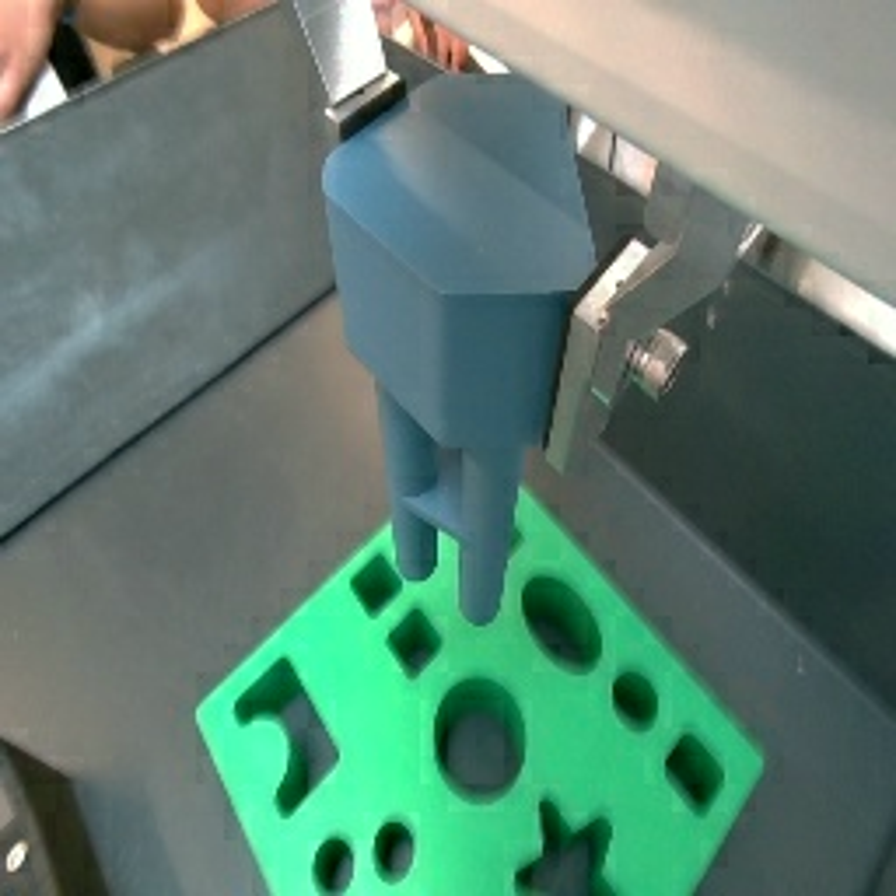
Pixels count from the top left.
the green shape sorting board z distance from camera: 30.6 cm
